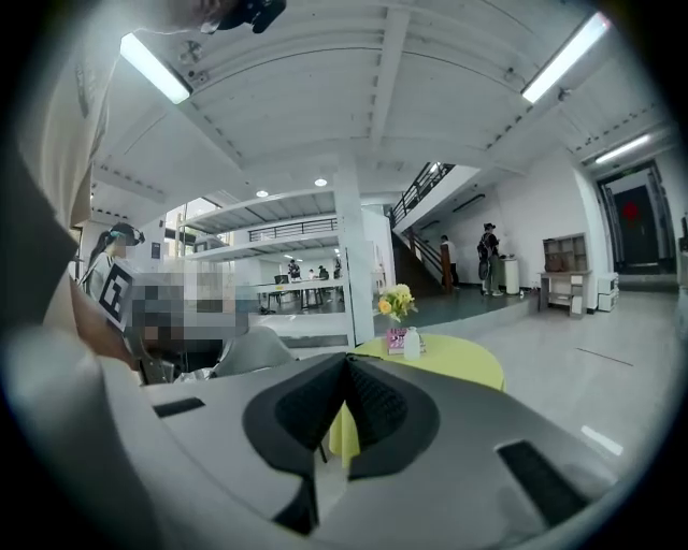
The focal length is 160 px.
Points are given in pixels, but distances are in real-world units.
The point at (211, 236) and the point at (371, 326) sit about 220.0 centimeters from each other.
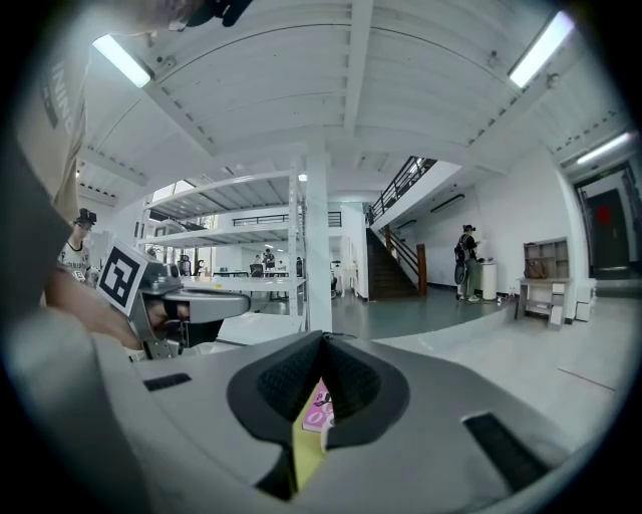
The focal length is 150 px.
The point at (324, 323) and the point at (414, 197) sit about 379.8 centimeters from each other.
